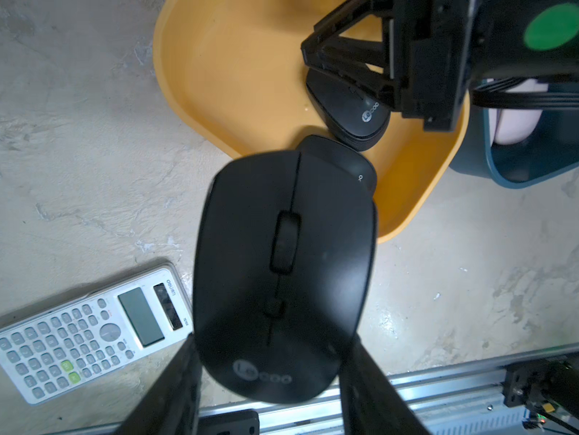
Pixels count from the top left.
**If a crop box centered on the white calculator were slid until it was centered on the side black mouse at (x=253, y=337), would it slide left or right?**
right

**A robot must reject the incorrect claim about distance to the camera. Which does it reject: the white calculator is nearer or the side black mouse is nearer?**
the white calculator is nearer

**To pan the camera from the white calculator toward the side black mouse, which way should it turn, left or right?**
right

**To stretch a string straight from the camera to one object, which needs the shorter string, the white calculator or the side black mouse?**
the side black mouse

